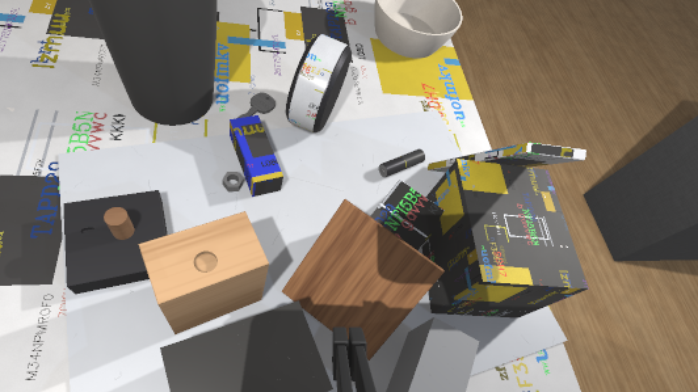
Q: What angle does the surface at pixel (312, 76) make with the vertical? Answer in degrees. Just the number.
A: 48
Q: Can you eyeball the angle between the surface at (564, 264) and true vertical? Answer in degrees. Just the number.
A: 90
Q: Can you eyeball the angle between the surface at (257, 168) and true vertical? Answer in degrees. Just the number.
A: 89
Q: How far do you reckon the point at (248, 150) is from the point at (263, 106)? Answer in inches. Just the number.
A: 3
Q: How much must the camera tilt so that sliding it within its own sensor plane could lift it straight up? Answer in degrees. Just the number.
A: 54
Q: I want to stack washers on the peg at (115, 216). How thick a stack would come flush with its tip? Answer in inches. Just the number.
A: 1
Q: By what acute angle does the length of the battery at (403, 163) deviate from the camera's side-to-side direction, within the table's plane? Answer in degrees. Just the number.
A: 33
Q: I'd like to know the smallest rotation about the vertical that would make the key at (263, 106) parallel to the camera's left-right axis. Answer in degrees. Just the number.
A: 54
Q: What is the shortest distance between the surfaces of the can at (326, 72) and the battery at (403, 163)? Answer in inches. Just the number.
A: 3
